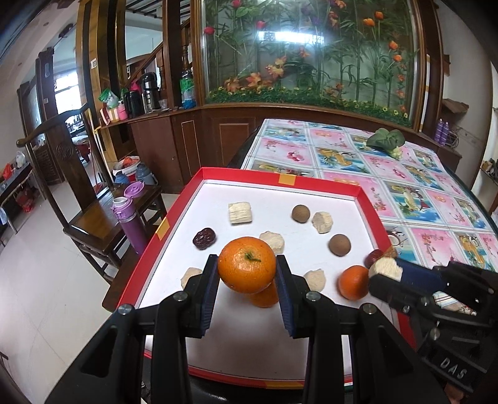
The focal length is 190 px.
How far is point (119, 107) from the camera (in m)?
1.174
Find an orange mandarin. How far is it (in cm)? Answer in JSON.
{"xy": [246, 264], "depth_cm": 9.8}
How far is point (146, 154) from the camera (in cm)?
143.2
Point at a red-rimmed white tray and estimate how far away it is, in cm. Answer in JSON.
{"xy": [280, 179], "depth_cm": 28.4}
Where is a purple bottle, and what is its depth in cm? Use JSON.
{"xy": [129, 217], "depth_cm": 42.4}
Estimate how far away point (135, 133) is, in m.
1.307
